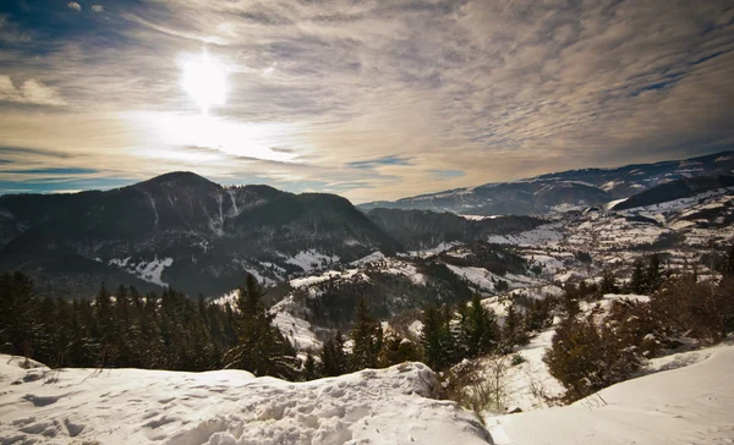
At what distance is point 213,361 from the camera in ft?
170

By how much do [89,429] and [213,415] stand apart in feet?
9.16

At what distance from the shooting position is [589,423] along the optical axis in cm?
836

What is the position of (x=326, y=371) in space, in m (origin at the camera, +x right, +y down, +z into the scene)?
(-6.92, 25.11, 50.84)

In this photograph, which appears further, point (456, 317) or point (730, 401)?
point (456, 317)

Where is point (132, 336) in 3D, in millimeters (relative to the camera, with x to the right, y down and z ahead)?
(-45448, 22190, 58375)

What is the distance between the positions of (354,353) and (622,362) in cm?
2679

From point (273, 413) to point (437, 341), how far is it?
1740 inches

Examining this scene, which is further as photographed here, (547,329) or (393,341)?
(547,329)

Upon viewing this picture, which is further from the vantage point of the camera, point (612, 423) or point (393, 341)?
point (393, 341)

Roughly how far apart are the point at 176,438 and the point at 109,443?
1.51 metres

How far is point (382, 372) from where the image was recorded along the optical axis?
1052 cm

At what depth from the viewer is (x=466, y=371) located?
23109 millimetres

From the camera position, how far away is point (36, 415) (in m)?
7.82

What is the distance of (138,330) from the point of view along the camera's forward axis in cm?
5809

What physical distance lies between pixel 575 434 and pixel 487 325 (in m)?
46.7

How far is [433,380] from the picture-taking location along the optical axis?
10562mm

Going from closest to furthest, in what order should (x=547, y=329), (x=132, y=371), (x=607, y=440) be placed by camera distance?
1. (x=607, y=440)
2. (x=132, y=371)
3. (x=547, y=329)

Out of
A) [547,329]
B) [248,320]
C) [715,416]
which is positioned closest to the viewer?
[715,416]

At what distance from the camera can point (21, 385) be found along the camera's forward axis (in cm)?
972

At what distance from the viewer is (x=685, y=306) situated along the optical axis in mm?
21969

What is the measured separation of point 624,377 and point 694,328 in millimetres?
9202

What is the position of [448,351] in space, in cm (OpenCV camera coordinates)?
(1290, 2047, 4772)
